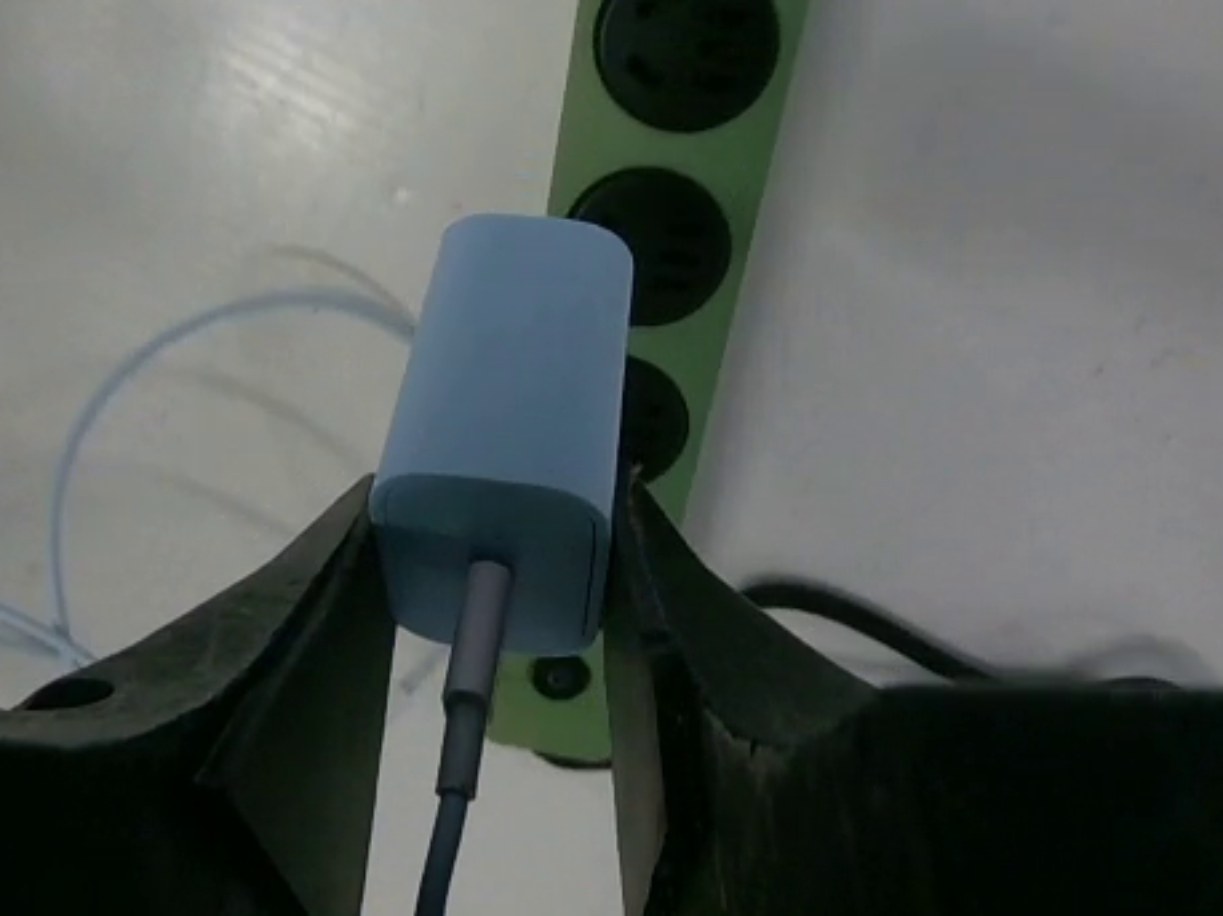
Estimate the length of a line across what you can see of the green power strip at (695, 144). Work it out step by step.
Actual size ≈ 4.4 cm
Opposite edges: (564, 116), (770, 161)
Apparent size = √((770 − 564)² + (161 − 116)²) = 211 px
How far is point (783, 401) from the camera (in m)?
0.28
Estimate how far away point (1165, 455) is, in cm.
27.2
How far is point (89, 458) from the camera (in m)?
0.31
